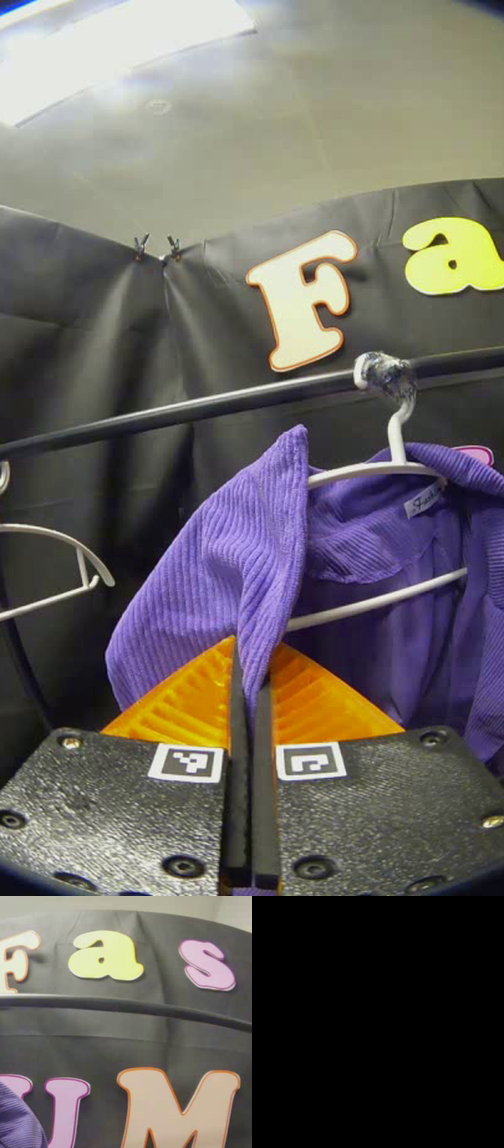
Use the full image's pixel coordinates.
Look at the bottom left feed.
<question>Roughly how far is the spot at (22,912) from the spot at (22,1109) in the actual scene?
1: 78 centimeters 2: 116 centimeters</question>
<answer>2</answer>
<question>Tell me how far into the scene the spot at (71,935) sits, measured from the camera.
1: 90 centimeters 2: 41 centimeters 3: 61 centimeters</question>
<answer>1</answer>
<question>Determine whether the spot at (59,1098) is located at a distance greater than 47 centimeters from the camera.
1: Yes 2: No</question>
<answer>1</answer>
<question>Give the 3D distance separating the spot at (59,1098) and the spot at (71,935).
1: 207 centimeters 2: 367 centimeters 3: 117 centimeters 4: 66 centimeters</question>
<answer>4</answer>
<question>Taking the spot at (22,1109) as the closer one, how much farther is the spot at (63,945)?
1: 114 centimeters 2: 59 centimeters 3: 223 centimeters 4: 30 centimeters</question>
<answer>2</answer>
